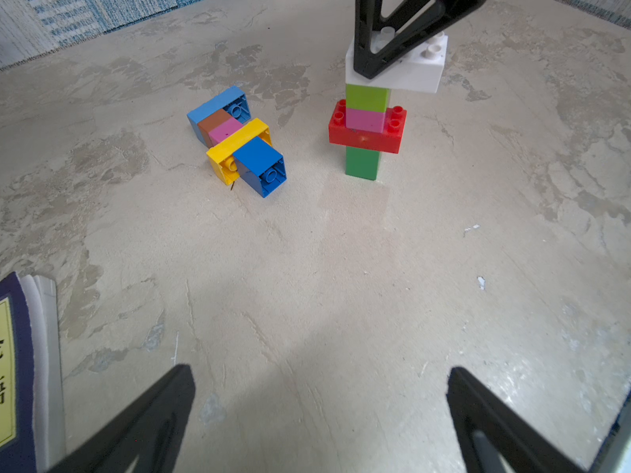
What distance is the upright lego tower near [363, 131] from the camera at?
a) 8.5cm
b) 22.0cm
c) 13.7cm
d) 35.3cm
b
What distance is the spot at [99, 329] from the camera at?
a) 21.0cm
b) 31.0cm
a
What distance is the spot at [68, 264] from the camera at?
a) 50.0cm
b) 106.0cm
c) 23.6cm
c
What distance is the spot at [480, 275] from the camera at?
a) 11.7cm
b) 6.3cm
c) 21.7cm
c
